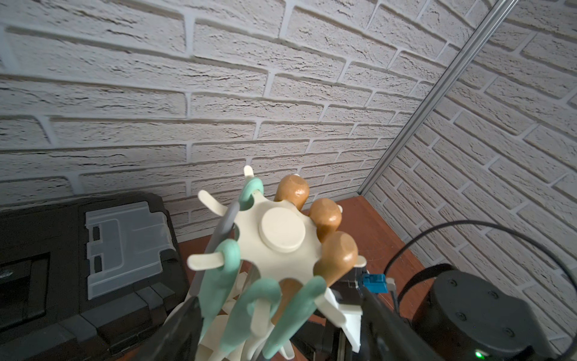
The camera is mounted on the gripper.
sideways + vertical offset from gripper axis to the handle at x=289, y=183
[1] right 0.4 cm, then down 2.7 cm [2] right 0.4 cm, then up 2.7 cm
2
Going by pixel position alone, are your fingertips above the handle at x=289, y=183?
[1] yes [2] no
2
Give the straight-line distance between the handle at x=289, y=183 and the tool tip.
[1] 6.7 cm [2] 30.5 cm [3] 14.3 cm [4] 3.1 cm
1
